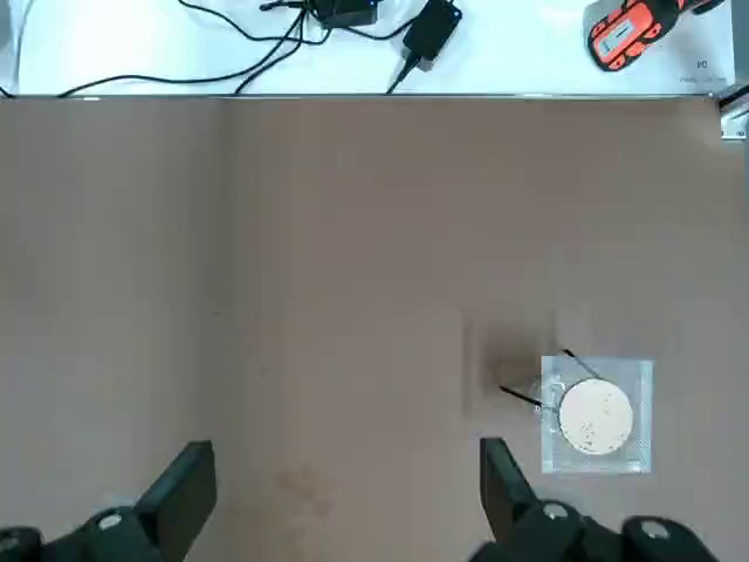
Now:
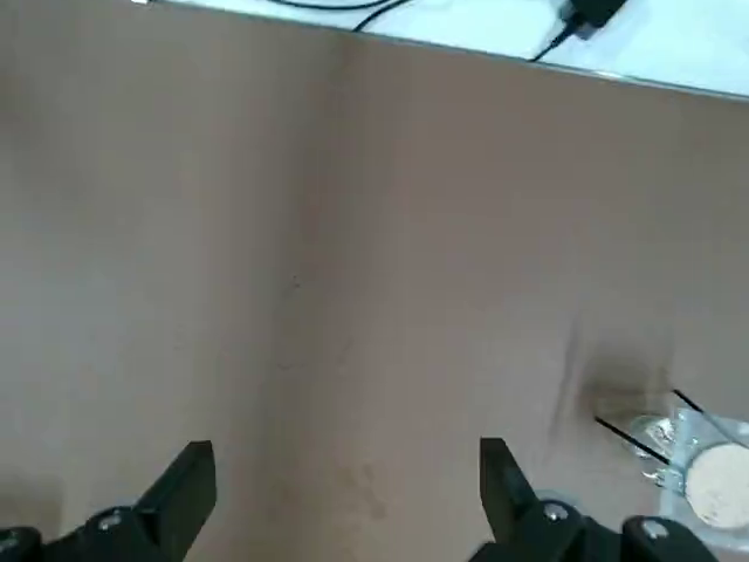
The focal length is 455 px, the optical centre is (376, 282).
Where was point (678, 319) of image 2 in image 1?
[554, 287]
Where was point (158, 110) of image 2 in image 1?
[77, 185]
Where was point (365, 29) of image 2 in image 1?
[243, 92]
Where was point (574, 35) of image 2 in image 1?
[415, 68]
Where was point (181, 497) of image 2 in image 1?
on the gripper
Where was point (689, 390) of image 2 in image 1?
[578, 348]
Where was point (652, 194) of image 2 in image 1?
[508, 185]
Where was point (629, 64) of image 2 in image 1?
[467, 84]
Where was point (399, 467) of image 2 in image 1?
[333, 463]
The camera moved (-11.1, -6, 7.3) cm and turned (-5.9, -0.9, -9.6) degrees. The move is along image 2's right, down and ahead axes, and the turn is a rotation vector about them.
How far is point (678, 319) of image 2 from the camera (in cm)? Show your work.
Same point in image 1: (554, 287)
Lens distortion: small
With the camera's turn undone = (554, 287) rotated by (5.9, 0.9, 9.6) degrees = (563, 271)
Disparity in x = 563 - 678 = -115 px
Pixels from centre = 563 - 376 = 187 px
Depth = (focal length * move right - pixels from centre * move ahead) / disparity = (455 * (-11.1) - 187 * 7.3) / (-115) = (-5050.5 - 1365.1) / (-115) = -6415.6 / (-115) = 55.8 cm
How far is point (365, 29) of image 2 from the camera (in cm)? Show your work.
Same point in image 1: (243, 92)
Lens distortion: small
With the camera's turn undone = (243, 92) rotated by (5.9, 0.9, 9.6) degrees = (283, 15)
Disparity in x = 283 - 365 = -82 px
Pixels from centre = 283 - 376 = -93 px
Depth = (focal length * move right - pixels from centre * move ahead) / disparity = (455 * (-11.1) - (-93) * 7.3) / (-82) = (-5050.5 - (-678.9)) / (-82) = -4371.6 / (-82) = 53.3 cm
